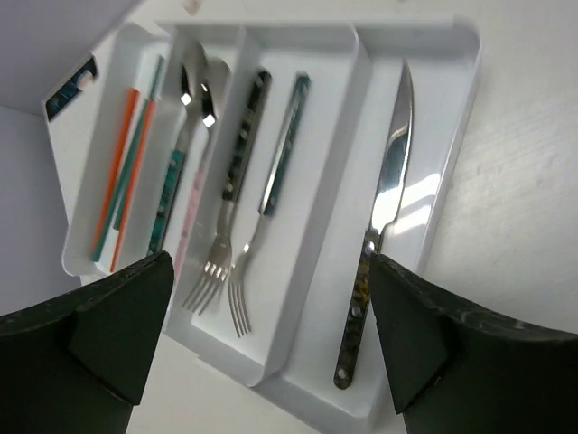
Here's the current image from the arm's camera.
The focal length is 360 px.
i need the depth for the point at <104, 231>
I need it in millimetres. -> 390 mm
i need the depth for the white tray near <459, 127>
I need it in millimetres. -> 222 mm
Does the point at <236, 405> or the dark-handled knife near <384, 226> sit farther from the camera? -> the point at <236, 405>
The point at <53, 183> or the point at <272, 302>, which one's closer? -> the point at <272, 302>
what is distance of the point at <185, 134> to the camera
I need it in millimetres. -> 341 mm
Measure how far the point at <53, 183> and the dark-handled knife near <384, 226> are from each other. I need it in millimetres. -> 449 mm
Could you tell me how far apart the point at <272, 302> and the white tray near <459, 127> really are (millimetres)? -> 188 mm
Compare the point at <103, 340> with the point at <367, 130>: which one is closer to the camera? -> the point at <103, 340>
